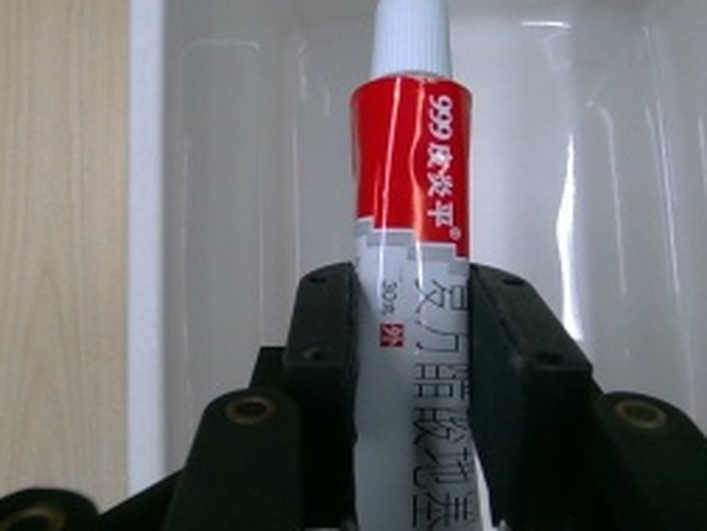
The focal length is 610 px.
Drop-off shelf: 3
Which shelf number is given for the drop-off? Shelf 3
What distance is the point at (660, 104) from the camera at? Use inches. 10 inches
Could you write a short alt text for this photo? A black gripper holds a red-and-white tube with a white cap over a pale plastic tray.
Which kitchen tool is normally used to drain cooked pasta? A colander
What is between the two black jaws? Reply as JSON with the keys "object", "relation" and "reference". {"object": "red-and-white tube", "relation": "between", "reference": "black gripper jaws"}
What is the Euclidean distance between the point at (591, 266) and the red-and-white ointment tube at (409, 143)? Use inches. 6 inches
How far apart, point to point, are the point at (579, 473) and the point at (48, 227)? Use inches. 10 inches
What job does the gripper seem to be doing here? Picking up or placing a tube
